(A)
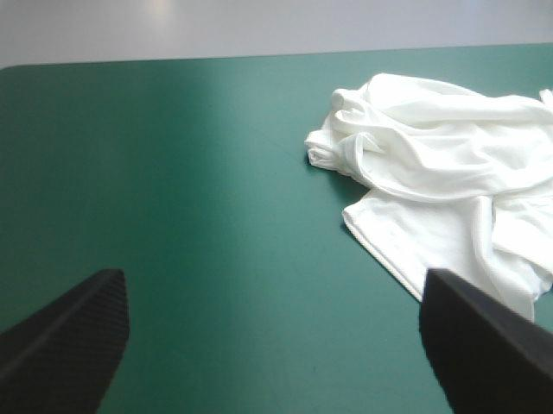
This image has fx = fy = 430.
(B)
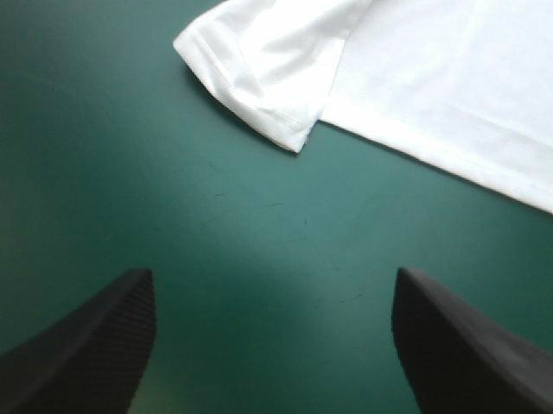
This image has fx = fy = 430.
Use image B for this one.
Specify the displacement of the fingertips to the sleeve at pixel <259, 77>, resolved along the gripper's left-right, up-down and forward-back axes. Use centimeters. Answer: 1 left, 3 up, 23 forward
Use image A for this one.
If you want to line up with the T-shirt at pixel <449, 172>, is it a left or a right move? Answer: right
